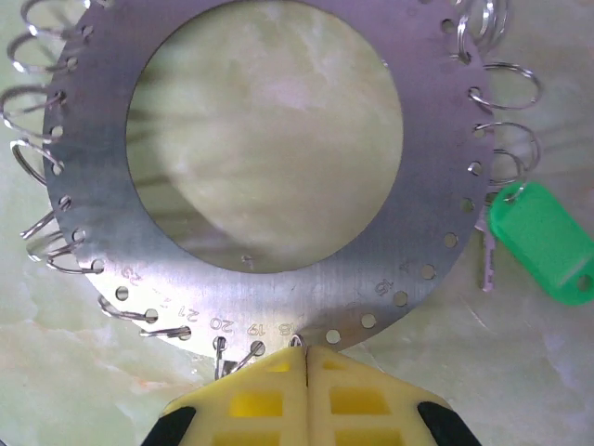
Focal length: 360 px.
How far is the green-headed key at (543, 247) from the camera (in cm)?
11.1
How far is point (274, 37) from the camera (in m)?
0.120
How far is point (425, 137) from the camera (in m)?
0.118
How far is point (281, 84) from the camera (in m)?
0.122
